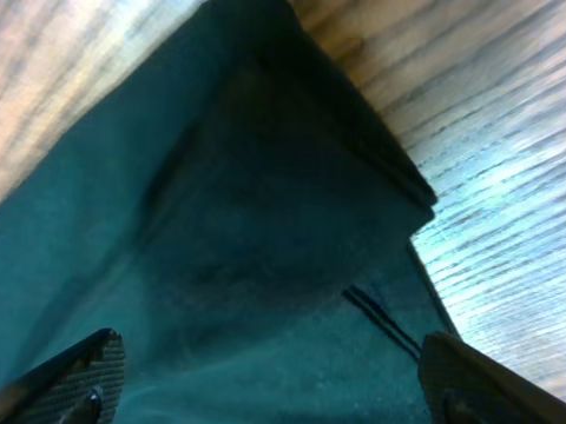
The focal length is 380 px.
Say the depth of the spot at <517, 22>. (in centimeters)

approximately 9.0 centimeters

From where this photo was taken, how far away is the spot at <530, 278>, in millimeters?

approximately 131 millimeters

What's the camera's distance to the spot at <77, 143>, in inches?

approximately 4.7 inches

